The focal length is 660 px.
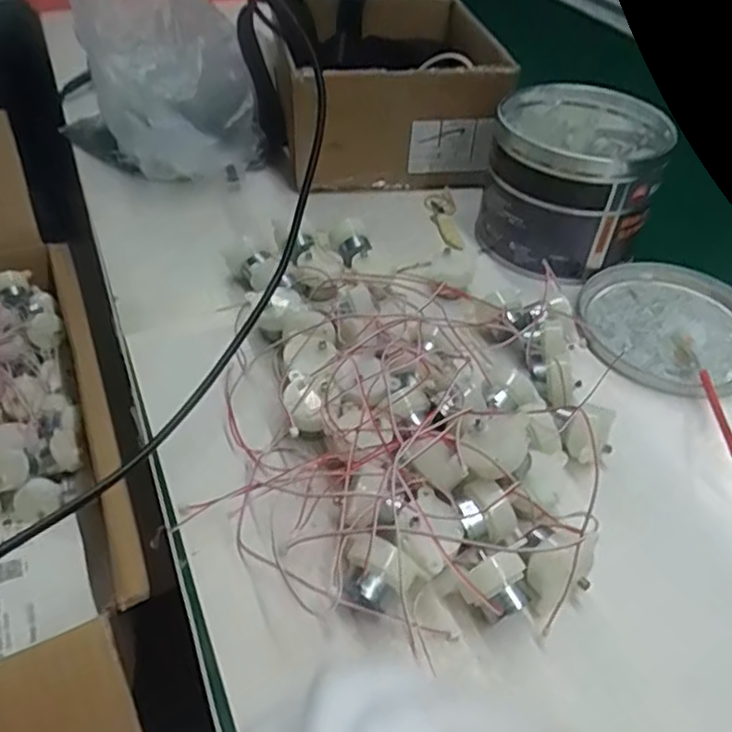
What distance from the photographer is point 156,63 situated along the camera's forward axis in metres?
0.522

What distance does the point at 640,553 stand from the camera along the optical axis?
1.094 ft

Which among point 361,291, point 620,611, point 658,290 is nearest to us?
point 620,611

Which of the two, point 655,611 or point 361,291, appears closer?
point 655,611

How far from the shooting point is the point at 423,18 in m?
0.649

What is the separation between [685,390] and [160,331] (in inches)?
13.63

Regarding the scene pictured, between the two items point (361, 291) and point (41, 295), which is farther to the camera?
point (41, 295)

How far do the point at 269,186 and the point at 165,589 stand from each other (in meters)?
0.371

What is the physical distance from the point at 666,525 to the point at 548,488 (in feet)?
0.236

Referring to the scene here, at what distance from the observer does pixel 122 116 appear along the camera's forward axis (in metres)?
0.544

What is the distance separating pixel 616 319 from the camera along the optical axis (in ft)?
1.549

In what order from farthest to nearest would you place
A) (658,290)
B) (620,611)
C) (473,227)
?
(473,227)
(658,290)
(620,611)

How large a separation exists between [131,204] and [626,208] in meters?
0.396

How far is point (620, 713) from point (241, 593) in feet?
0.589

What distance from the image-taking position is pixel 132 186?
56.7cm

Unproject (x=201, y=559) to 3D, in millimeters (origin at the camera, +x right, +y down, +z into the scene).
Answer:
(-81, 95, 325)

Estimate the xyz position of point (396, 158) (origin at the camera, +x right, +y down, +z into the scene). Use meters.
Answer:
(0.027, -0.183, 0.583)

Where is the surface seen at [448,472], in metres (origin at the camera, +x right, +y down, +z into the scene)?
(0.042, 0.055, 0.337)

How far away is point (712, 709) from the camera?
0.925 ft

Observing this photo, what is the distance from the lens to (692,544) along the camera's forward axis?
34.0 centimetres

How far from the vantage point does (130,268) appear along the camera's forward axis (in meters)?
0.541

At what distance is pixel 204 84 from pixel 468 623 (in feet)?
1.452
